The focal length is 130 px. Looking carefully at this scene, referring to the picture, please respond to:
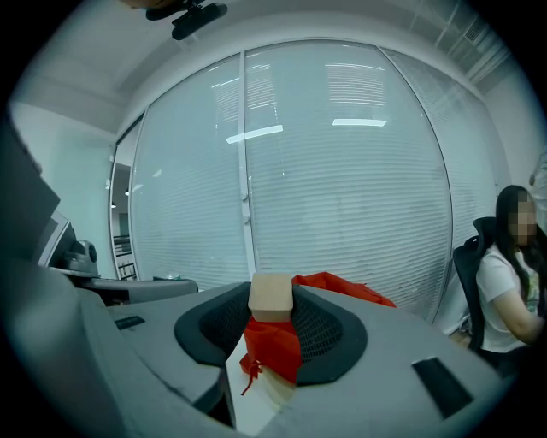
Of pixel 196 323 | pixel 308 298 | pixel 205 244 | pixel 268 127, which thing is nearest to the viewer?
pixel 196 323

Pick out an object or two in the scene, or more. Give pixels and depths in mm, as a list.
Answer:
- tan block [271,296]: 97 mm

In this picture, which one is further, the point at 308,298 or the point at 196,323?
the point at 308,298

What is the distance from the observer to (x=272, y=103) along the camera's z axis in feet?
1.604

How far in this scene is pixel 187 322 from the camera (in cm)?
4.4

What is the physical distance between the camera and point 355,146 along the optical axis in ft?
1.387

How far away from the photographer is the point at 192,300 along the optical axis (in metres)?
0.064

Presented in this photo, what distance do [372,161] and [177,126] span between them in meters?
1.081

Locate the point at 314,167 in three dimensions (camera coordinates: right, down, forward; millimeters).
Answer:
(154, -189, 459)

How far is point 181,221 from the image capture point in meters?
0.584

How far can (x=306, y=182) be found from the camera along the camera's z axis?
0.466m

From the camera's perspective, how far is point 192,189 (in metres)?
0.569

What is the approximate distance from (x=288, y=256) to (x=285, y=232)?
94mm

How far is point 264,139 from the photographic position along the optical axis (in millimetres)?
496

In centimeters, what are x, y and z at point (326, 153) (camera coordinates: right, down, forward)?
(20.3, -24.5, 44.8)

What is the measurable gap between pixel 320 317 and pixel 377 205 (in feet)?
1.683

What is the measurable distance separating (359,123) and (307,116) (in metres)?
0.226
